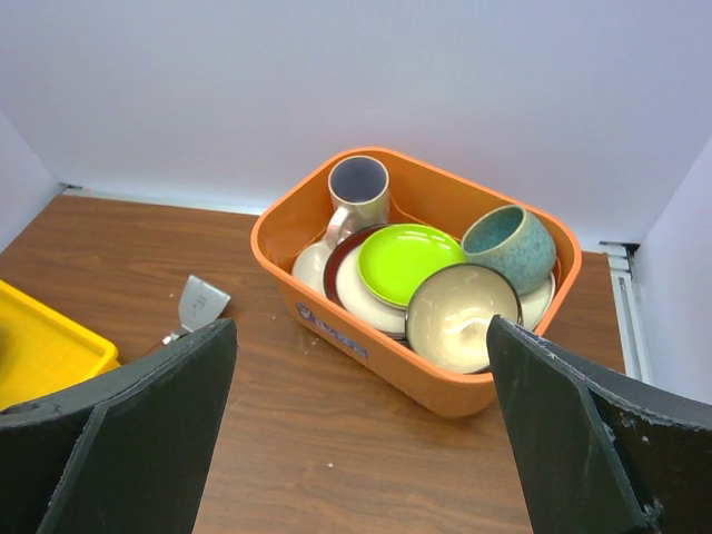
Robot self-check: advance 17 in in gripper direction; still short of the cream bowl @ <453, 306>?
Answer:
No
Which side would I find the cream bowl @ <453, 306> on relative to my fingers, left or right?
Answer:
right
